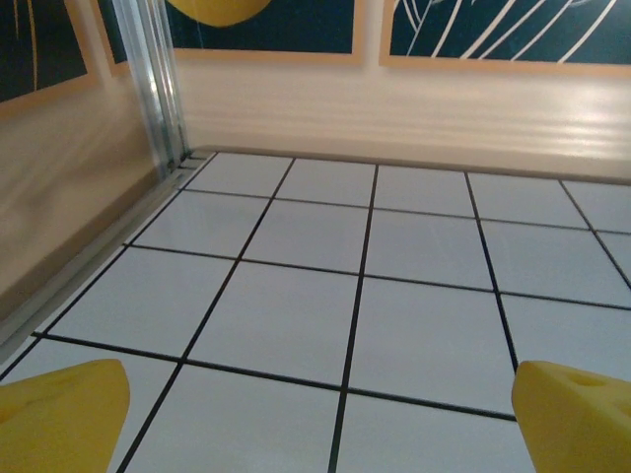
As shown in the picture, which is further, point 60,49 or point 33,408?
point 60,49

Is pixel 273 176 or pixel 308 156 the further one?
pixel 308 156

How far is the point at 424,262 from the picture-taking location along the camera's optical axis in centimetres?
31.5

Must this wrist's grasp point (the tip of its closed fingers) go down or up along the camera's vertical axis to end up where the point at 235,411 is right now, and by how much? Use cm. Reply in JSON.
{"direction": "down", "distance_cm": 6.0}

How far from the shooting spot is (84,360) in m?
0.239

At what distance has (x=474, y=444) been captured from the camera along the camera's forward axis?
0.196 m

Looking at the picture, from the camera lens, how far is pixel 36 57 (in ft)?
1.090

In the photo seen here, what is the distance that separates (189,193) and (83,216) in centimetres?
11.0

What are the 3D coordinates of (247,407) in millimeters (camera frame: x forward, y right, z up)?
(213, -36, -93)

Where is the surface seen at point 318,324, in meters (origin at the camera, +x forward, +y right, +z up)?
(0.262, 0.003, -0.058)

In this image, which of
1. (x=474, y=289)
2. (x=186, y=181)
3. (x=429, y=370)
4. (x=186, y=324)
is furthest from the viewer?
(x=186, y=181)

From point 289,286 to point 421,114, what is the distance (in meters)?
0.278

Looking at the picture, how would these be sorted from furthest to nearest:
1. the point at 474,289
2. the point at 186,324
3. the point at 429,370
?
the point at 474,289
the point at 186,324
the point at 429,370

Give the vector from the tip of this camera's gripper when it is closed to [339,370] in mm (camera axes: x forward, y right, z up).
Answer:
(140, 14, -44)

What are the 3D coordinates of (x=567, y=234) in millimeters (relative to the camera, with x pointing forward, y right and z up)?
(346, 227, 4)

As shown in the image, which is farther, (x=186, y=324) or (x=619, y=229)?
(x=619, y=229)

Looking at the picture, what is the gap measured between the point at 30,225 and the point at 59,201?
0.124 ft

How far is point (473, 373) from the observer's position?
0.230 meters

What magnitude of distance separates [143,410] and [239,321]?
0.078 metres

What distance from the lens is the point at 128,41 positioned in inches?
16.90

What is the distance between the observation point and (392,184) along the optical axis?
1.387ft

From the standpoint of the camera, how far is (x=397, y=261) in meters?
0.316

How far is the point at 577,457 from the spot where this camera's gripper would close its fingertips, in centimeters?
5.3

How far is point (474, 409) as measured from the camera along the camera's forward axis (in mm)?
212

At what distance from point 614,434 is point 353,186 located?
14.39 inches

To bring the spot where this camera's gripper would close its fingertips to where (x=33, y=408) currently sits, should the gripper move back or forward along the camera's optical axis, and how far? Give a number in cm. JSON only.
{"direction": "back", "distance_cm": 2.5}

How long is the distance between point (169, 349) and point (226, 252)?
10.1cm
